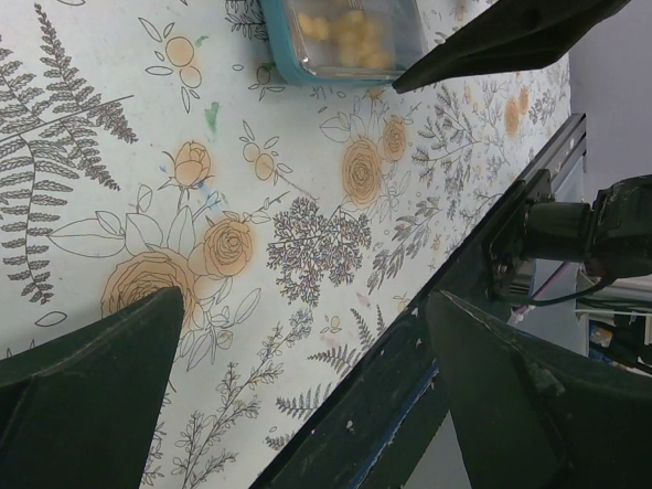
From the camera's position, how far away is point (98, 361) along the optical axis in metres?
0.089

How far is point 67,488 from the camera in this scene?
0.258 ft

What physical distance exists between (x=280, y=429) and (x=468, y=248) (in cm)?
24.4

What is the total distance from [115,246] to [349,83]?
0.131 m

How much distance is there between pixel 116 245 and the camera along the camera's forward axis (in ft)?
0.507

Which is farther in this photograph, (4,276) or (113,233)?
(113,233)

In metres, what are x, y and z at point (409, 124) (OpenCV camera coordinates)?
(0.057, -0.082, 0.299)

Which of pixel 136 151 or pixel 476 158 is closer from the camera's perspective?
pixel 136 151

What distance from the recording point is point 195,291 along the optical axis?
18.2 cm

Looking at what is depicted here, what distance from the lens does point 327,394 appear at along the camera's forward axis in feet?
0.830

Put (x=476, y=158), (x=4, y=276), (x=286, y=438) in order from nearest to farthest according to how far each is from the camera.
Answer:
1. (x=4, y=276)
2. (x=286, y=438)
3. (x=476, y=158)

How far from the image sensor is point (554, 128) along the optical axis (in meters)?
0.561

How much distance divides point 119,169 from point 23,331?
63 millimetres

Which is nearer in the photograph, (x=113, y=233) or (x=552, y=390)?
(x=552, y=390)

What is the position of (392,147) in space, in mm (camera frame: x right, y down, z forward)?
(43, -63, 285)

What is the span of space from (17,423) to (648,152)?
78.4cm

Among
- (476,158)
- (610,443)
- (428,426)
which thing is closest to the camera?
(610,443)

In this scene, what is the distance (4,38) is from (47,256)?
0.221 ft

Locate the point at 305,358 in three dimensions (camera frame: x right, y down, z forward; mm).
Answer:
(-12, 62, 236)

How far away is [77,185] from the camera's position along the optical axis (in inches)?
5.63

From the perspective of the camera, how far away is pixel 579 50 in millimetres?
610

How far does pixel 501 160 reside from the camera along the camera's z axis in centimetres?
43.0

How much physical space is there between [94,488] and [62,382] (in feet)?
0.094
